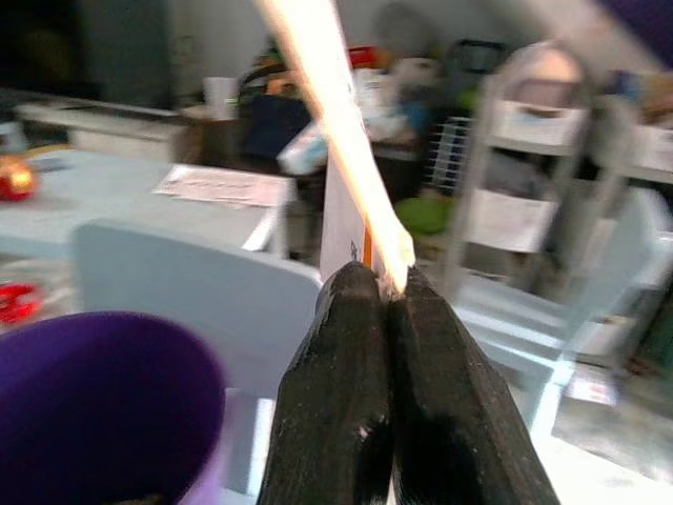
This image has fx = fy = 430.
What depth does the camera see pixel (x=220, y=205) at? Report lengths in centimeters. 104.0 cm.
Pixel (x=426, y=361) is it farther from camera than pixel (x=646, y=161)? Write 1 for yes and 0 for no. 0
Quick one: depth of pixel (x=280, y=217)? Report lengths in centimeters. 108.1 cm.
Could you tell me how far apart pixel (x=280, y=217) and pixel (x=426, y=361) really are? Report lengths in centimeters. 103.5 cm.
